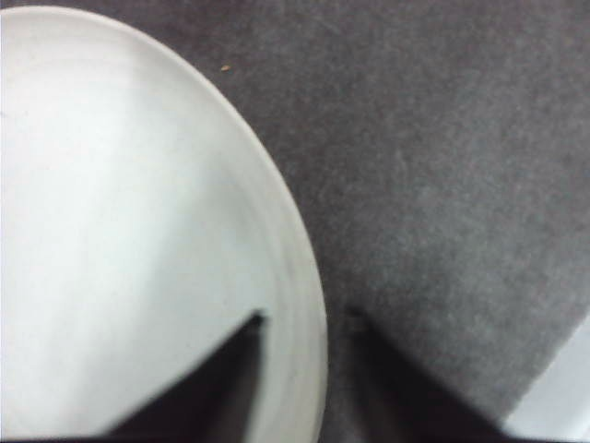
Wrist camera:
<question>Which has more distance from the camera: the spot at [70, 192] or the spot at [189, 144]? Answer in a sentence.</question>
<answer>When the spot at [189, 144] and the spot at [70, 192] are compared by camera distance, the farther is the spot at [70, 192].</answer>
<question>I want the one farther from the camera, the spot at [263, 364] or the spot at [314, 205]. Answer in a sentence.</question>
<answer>From the camera's viewpoint, the farther of the spot at [263, 364] and the spot at [314, 205] is the spot at [314, 205].</answer>
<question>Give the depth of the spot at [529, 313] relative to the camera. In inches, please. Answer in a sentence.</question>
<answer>Along the camera's viewing axis, the spot at [529, 313] is 4.7 in out.</answer>
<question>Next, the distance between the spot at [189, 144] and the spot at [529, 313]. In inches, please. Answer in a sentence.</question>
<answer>From the spot at [189, 144] to the spot at [529, 313] it is 4.6 in.</answer>
